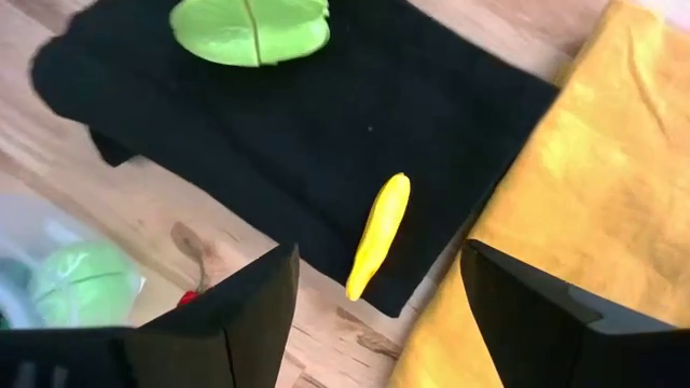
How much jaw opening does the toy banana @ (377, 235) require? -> 1.5 cm
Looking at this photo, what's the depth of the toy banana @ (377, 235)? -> 16.8 cm
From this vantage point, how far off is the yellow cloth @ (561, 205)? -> 16.8 cm
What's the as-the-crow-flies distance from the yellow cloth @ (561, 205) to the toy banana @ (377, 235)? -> 9.0 cm
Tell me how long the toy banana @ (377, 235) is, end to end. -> 6.7 cm
